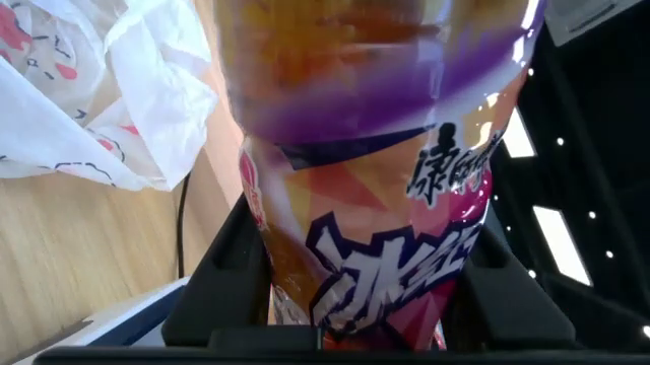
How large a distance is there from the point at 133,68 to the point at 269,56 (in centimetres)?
24.0

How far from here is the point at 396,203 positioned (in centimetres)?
6.3

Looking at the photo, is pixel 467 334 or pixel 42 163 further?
pixel 42 163

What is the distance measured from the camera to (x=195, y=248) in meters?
0.364

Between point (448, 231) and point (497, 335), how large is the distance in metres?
0.022

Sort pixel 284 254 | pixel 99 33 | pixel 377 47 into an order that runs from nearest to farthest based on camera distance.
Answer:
pixel 377 47, pixel 284 254, pixel 99 33

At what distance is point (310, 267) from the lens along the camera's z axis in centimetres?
7.3

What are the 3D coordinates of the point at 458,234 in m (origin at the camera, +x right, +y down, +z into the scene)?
(0.029, 0.012, 0.072)

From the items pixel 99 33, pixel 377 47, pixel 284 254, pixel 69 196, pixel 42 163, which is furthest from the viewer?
pixel 99 33

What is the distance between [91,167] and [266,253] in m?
0.170

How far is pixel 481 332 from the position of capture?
69 mm

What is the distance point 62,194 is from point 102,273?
0.201 ft

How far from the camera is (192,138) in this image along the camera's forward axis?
0.861 ft

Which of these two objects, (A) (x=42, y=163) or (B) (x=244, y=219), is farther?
(A) (x=42, y=163)

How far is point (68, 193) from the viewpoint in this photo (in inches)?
9.10

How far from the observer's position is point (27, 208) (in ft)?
0.656

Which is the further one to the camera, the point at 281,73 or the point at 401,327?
the point at 401,327

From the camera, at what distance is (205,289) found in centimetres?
7.3

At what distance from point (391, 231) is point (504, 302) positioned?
0.031 meters

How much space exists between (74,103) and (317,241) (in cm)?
28.0

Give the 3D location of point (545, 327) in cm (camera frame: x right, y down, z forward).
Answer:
(4.5, 3.0, 6.6)

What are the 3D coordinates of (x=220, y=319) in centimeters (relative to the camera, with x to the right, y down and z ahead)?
(-2.1, 2.8, 6.6)

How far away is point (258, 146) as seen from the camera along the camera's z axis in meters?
0.064
